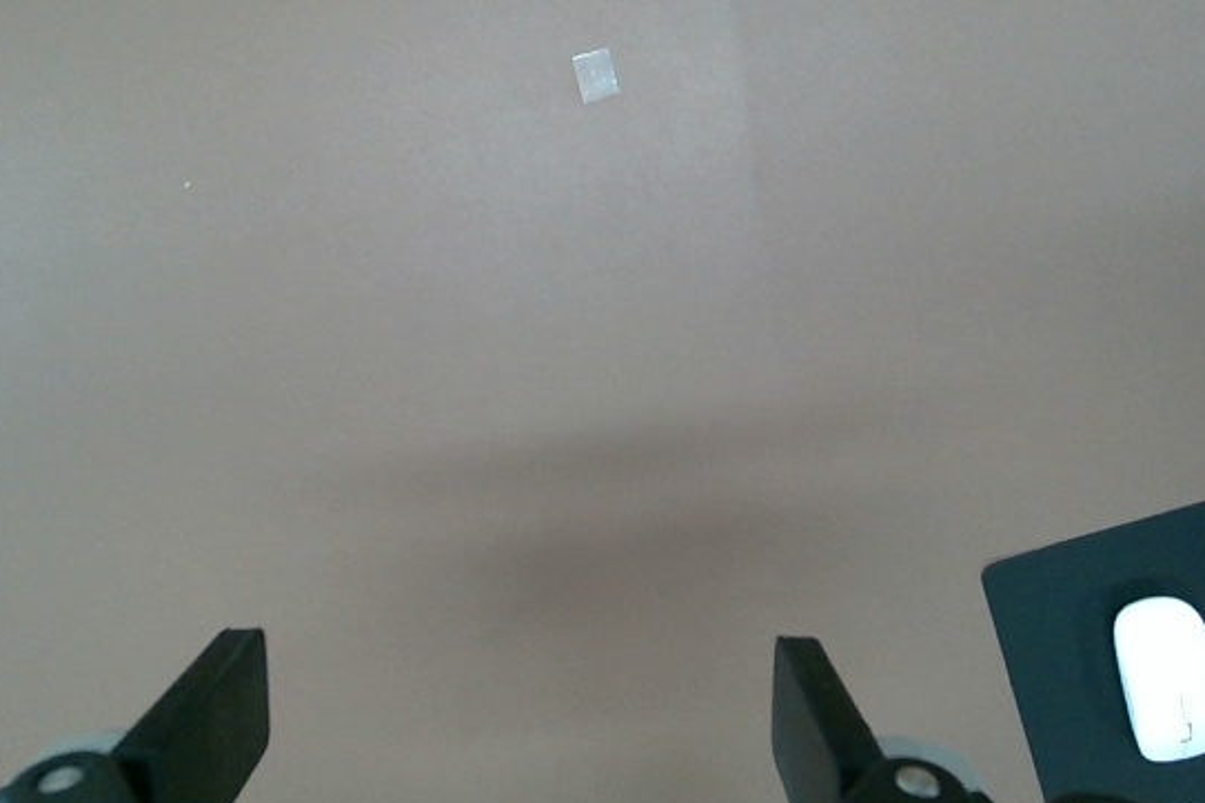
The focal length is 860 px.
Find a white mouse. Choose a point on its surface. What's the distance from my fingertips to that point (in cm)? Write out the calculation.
Where the fingertips would meet: pixel (523, 654), depth ~ 16.4 cm
White mouse: pixel (1170, 668), depth ~ 54.6 cm
Ahead = object depth - fingertip depth = 54.6 - 16.4 = 38.2 cm
Right of the fingertips ~ 39.0 cm
Down from the fingertips ~ 15.5 cm
Total distance = sqrt(ahead**2 + right**2 + down**2) = sqrt(38.2**2 + 39.0**2 + 15.5**2) = 56.7 cm
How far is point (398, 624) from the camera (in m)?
0.589
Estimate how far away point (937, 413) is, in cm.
55.7
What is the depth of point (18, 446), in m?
0.588
